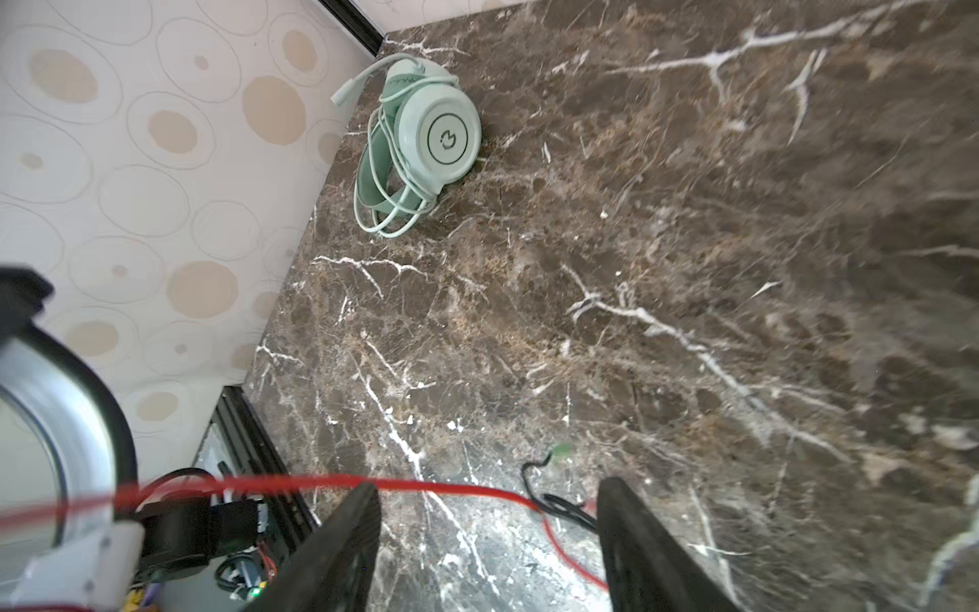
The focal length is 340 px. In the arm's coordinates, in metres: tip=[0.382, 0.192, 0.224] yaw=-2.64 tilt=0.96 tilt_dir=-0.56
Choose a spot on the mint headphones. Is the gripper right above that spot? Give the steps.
Mint headphones: pixel (423, 126)
Spot straight below the gripper: (643, 452)
Offset right in the image ≈ -0.161 m
Offset up in the image ≈ 0.307 m
Image right, in the arm's axes = (cos(yaw), sin(yaw)) = (cos(-2.64), sin(-2.64)) = (-0.877, -0.481)
Image up, in the arm's axes = (-sin(yaw), cos(yaw)) = (0.481, -0.877)
Move = offset right × image right + offset up × image up = -0.161 × (-0.877, -0.481) + 0.307 × (0.481, -0.877) = (0.289, -0.192) m
New position = tip + move = (0.382, 0.192) + (0.289, -0.192) = (0.671, 0.000) m
Distance to move = √(0.289² + (-0.192)²) = 0.347 m
Lined up (within 0.02 m)? 0.347 ≥ 0.02, so no
